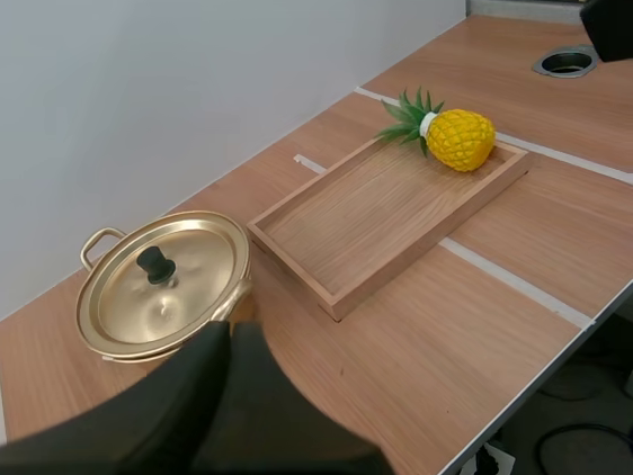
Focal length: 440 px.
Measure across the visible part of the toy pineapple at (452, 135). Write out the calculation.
Real span ≈ 12.8 cm
Opposite edges: (385, 108), (490, 151)
Span in pixels = √((490 - 385)² + (151 - 108)²) = 113 px
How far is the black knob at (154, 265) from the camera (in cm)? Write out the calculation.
Real span ≈ 3.2 cm
Opposite edges: (142, 253), (167, 278)
Span in pixels = √((167 - 142)² + (278 - 253)²) = 35 px
Depth = focal length · real span / span in pixels = 440 · 3.2 / 35 = 40.2 cm
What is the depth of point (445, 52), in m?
0.690
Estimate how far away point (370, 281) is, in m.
0.396
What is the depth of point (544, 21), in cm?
66.7
